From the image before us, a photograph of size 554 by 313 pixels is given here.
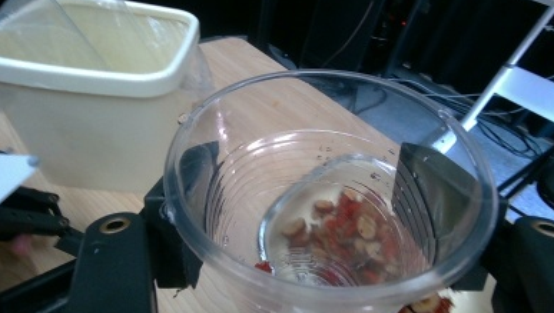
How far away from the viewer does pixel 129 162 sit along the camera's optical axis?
30.1 centimetres

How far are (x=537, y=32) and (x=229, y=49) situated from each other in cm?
140.9

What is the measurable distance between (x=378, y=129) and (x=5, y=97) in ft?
0.936

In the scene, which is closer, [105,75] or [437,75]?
[105,75]

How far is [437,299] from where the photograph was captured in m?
0.169

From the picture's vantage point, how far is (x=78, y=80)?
229 mm

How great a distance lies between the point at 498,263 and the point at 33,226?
0.929ft

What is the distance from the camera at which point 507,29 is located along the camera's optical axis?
1618 mm

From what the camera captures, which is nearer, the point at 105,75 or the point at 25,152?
the point at 105,75

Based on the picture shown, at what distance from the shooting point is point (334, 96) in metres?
0.141

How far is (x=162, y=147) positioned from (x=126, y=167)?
4.5 cm

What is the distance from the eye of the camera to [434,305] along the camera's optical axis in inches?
6.64

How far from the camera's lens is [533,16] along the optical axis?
60.21 inches

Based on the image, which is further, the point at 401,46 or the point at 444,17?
the point at 444,17

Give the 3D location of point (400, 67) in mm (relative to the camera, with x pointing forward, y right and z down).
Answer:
(2060, 821, -593)

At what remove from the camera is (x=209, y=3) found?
135.6cm

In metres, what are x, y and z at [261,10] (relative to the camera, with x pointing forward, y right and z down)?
(1.422, -0.073, -0.675)
